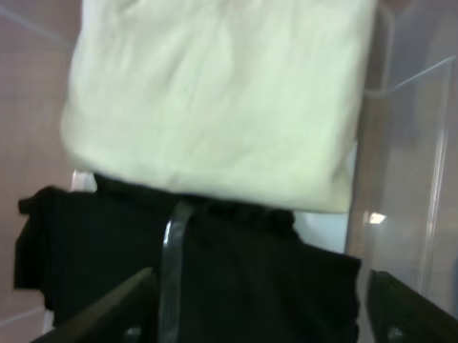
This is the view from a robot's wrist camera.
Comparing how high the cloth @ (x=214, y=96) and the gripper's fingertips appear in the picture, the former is higher.
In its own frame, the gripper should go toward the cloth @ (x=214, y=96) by 35 mm to the left and 34 mm up.
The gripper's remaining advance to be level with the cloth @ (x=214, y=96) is 117 mm.
